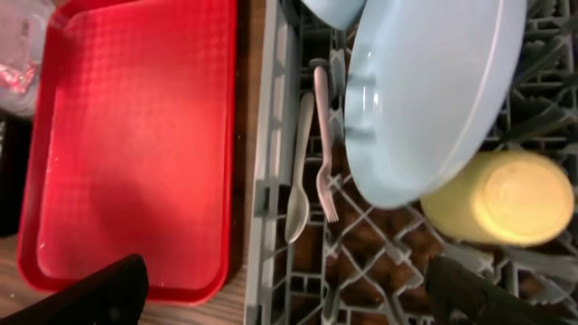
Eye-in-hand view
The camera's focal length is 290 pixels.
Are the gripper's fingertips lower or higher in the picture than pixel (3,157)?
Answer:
lower
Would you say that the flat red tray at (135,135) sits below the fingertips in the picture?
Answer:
no
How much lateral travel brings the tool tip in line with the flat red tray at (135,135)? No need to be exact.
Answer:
left by 20 centimeters
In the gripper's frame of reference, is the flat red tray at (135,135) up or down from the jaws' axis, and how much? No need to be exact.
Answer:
down by 6 centimeters
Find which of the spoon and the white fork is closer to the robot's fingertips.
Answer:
the spoon
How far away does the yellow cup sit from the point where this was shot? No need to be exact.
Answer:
roughly 17 centimeters
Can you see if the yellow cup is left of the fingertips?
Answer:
no
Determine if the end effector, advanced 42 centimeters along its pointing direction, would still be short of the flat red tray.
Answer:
no
